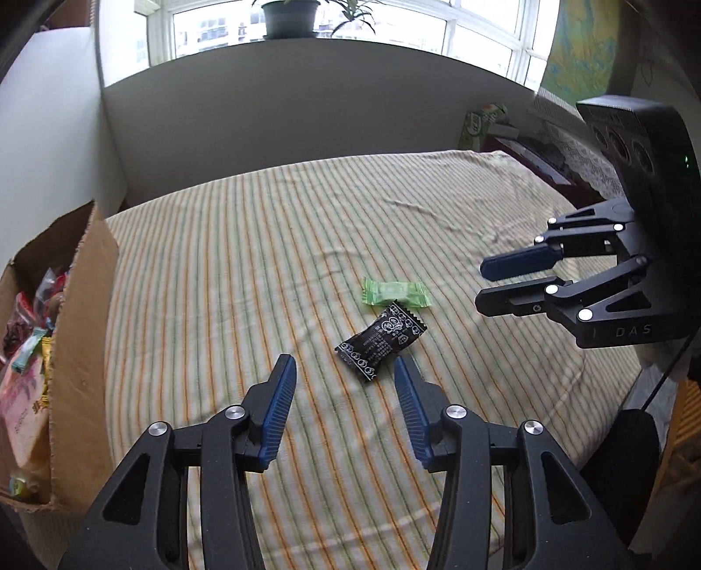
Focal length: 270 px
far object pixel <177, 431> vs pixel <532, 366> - pixel <532, 366>
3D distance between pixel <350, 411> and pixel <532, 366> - 13 centimetres
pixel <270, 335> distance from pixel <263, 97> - 64 centimetres
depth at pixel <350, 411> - 14 centimetres
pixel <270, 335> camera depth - 16 centimetres
